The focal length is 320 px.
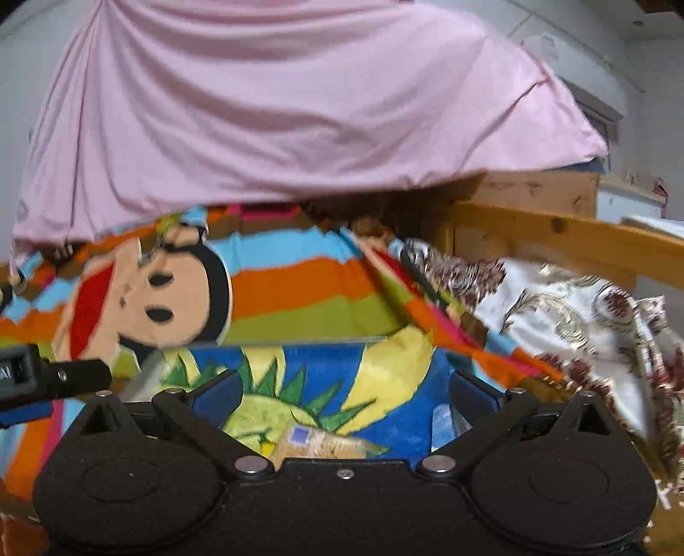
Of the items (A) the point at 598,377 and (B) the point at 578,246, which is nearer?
(A) the point at 598,377

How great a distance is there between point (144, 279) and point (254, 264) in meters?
0.193

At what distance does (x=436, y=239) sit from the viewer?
75.1 centimetres

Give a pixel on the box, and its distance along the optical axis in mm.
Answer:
[299, 342], 382 mm

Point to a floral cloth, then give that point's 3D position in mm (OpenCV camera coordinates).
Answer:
[577,308], at (284, 17, 317)

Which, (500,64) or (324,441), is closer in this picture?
(324,441)

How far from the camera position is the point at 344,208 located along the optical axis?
28.05 inches

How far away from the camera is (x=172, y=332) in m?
0.422

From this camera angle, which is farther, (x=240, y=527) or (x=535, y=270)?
(x=535, y=270)

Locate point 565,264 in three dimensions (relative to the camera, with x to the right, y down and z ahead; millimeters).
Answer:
(324, -45, 391)

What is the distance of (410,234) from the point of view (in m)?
0.794

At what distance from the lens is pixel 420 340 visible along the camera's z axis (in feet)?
1.179

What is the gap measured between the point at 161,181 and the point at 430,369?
668mm

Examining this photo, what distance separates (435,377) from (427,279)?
20.8 centimetres

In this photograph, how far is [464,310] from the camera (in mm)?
434

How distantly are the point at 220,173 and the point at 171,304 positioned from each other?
0.316 metres

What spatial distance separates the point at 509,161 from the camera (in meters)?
0.563

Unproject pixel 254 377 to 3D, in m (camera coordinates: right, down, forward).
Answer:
(-0.111, 0.099, 0.367)

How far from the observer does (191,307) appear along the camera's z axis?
0.454 metres
